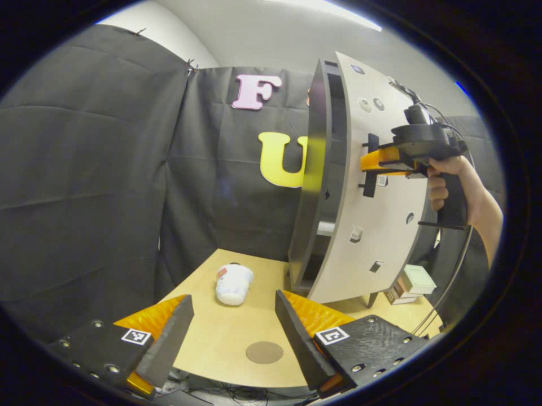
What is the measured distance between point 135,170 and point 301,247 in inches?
31.87

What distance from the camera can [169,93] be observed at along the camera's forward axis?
2.446ft

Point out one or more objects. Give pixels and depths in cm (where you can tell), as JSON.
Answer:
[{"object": "round brown coaster", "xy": [264, 353]}, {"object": "cabinet", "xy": [316, 185]}, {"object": "wooden table", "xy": [224, 332], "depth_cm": 38.8}]

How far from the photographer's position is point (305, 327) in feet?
0.29

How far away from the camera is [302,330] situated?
0.09 m

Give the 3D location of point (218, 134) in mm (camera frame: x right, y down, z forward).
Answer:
(-275, -439, 910)

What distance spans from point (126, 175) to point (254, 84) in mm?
937

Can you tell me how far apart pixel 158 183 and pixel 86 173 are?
43.5cm

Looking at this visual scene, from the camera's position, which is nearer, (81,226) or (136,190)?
(81,226)

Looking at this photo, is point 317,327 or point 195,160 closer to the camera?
point 317,327

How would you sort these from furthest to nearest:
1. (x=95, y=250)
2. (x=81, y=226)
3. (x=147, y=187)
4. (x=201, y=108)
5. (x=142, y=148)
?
(x=201, y=108) → (x=147, y=187) → (x=142, y=148) → (x=95, y=250) → (x=81, y=226)

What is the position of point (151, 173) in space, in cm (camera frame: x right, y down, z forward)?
(-60.5, -18.0, 76.2)

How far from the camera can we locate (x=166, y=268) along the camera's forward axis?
94.3cm

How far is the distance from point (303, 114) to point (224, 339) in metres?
1.19

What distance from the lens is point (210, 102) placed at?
0.89 m

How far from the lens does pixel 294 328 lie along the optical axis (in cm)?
8.9

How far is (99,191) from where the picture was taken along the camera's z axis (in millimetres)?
475

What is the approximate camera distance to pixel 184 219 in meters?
0.93
